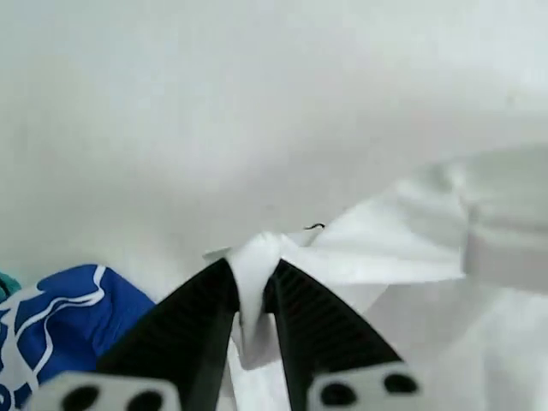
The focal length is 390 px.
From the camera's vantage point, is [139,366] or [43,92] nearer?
[139,366]

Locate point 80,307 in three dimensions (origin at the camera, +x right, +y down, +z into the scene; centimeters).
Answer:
(-11.8, 6.1, 23.7)

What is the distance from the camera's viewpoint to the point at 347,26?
294 mm

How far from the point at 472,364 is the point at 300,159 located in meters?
0.16

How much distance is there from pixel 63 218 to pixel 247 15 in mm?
206

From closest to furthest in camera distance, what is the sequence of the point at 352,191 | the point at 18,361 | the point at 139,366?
the point at 139,366
the point at 18,361
the point at 352,191

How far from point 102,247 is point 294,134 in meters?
0.16

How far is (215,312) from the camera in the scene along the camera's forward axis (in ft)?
0.26

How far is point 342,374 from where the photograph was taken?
0.06 metres

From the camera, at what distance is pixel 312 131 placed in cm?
28.0

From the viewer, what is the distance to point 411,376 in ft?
0.20

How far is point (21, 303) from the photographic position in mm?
225

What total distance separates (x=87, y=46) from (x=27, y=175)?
11.1cm

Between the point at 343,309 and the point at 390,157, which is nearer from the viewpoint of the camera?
the point at 343,309

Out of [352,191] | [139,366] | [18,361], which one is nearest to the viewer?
[139,366]

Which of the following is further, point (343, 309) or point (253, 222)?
point (253, 222)

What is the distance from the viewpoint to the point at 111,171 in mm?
285

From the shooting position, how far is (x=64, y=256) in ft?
0.90

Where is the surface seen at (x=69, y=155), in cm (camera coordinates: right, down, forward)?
(-15.2, -3.9, 28.9)

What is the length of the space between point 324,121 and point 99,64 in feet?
0.59

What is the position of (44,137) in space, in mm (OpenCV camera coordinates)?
(-173, -53, 293)

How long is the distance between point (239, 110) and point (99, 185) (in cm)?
11.6

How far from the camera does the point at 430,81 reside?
28.1 cm
